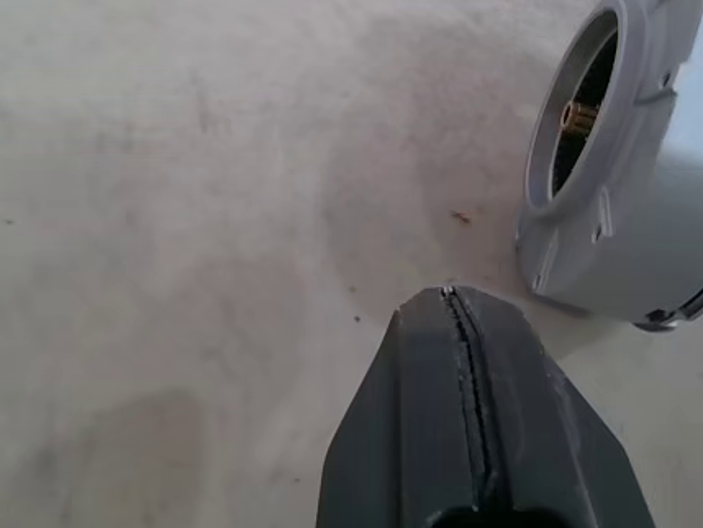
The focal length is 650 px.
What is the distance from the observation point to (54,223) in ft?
0.57

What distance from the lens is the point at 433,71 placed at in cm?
22.9

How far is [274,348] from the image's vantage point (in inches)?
6.49

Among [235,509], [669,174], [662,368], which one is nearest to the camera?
[669,174]

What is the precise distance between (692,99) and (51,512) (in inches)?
5.87

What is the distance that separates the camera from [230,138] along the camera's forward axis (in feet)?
0.65

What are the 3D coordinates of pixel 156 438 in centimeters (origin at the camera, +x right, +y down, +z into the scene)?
(-4.3, 3.9, 14.8)

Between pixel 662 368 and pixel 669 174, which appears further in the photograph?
pixel 662 368

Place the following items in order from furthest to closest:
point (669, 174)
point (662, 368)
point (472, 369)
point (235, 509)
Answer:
point (662, 368)
point (235, 509)
point (669, 174)
point (472, 369)

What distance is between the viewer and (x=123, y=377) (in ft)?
0.51

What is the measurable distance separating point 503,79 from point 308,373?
13.5 centimetres

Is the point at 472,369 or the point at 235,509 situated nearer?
the point at 472,369

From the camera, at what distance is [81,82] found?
7.87 inches

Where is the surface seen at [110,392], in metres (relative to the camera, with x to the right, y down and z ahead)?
(-0.055, 0.030, 0.152)

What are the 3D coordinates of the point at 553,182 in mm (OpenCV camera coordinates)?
(56, -23, 177)

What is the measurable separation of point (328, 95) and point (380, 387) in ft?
0.52

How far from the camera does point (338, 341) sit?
0.551 feet

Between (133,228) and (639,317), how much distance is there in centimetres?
12.9

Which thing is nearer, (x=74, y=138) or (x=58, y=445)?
(x=58, y=445)

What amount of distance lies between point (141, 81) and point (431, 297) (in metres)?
0.15

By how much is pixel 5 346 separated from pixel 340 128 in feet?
0.37

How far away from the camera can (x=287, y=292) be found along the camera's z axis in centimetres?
17.4

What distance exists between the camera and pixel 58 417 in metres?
0.15
